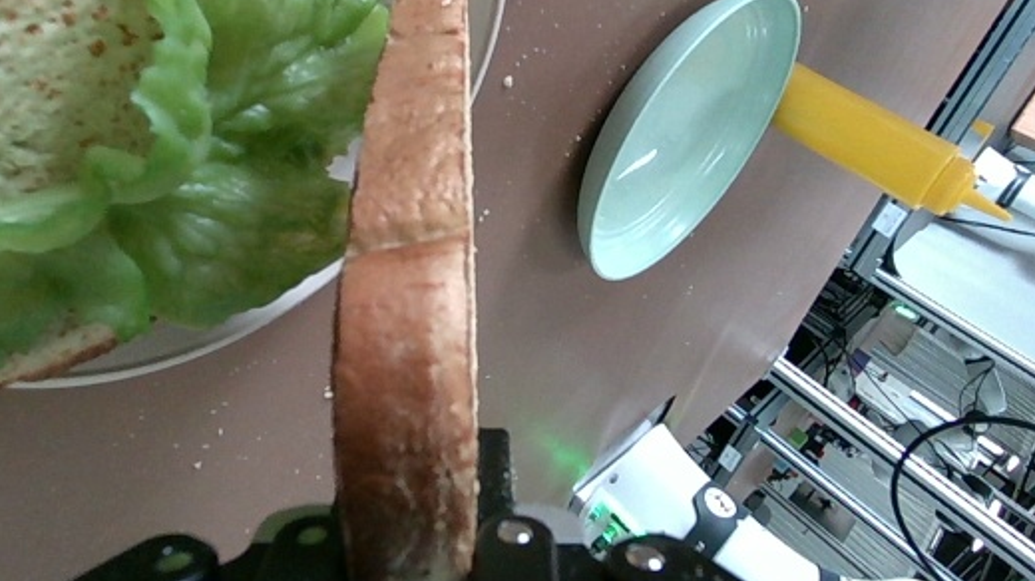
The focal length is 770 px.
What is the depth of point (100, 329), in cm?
19.7
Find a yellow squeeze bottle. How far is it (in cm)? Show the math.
Pixel: (846, 128)
Endpoints: (878, 187), (911, 124)
Size in pixels = √((911 - 878)² + (187 - 124)²) = 71 px
Real size ≈ 4.7 cm
Depth = focal length × real size / size in pixels = 770 × 4.7 / 71 = 51.0 cm
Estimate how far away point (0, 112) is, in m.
0.149
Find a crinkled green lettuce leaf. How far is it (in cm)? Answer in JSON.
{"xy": [192, 231], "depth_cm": 18.7}
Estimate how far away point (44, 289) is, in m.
0.162
